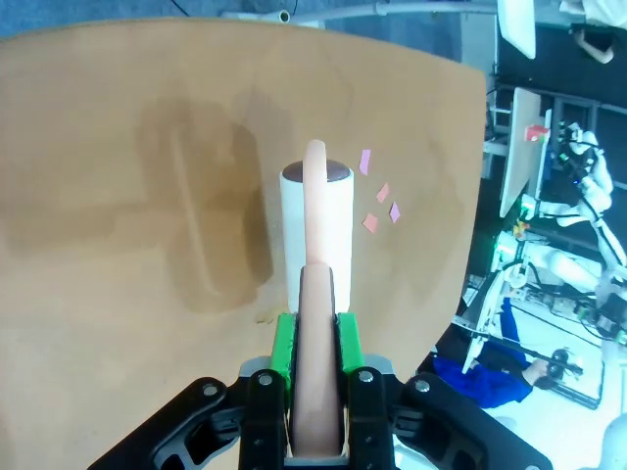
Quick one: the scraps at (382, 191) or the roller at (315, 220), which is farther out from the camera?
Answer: The scraps.
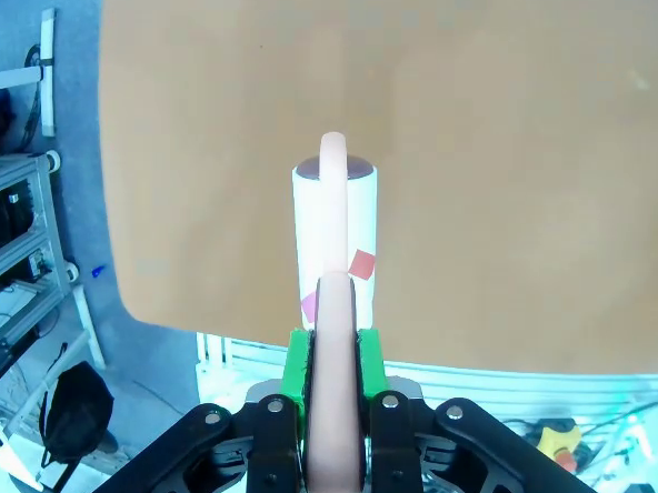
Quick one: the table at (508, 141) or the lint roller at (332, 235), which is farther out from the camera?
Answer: The table.
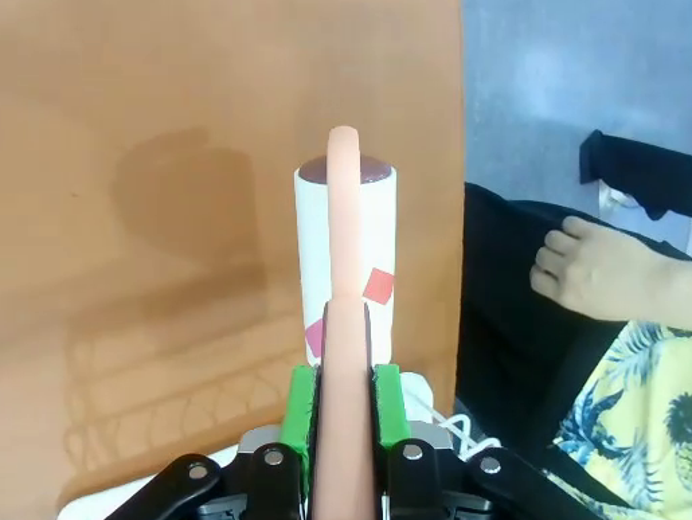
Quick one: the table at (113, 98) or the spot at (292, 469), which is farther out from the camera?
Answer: The table at (113, 98).
